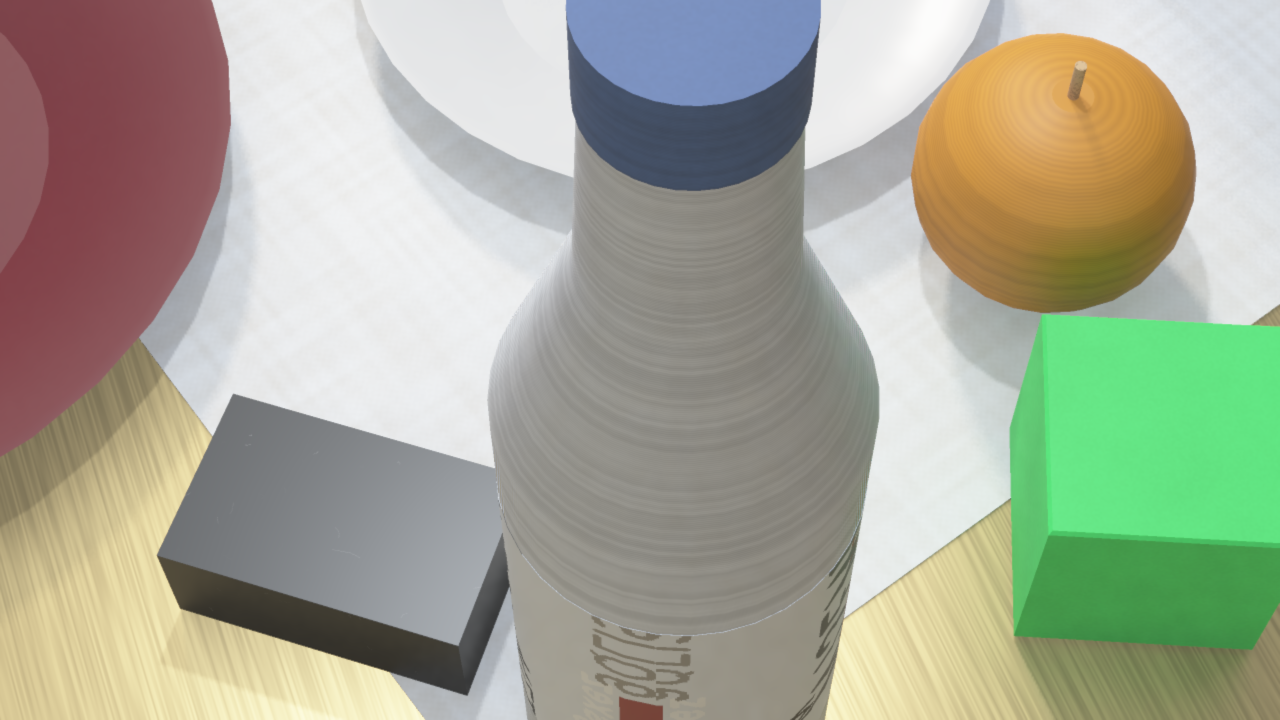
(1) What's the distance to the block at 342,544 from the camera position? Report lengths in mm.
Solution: Looking through the camera, the block at 342,544 is about 456 mm away.
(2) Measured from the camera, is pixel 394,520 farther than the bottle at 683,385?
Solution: yep
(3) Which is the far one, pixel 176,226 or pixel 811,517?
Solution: Out of pixel 176,226 and pixel 811,517, the one further from the camera is pixel 176,226.
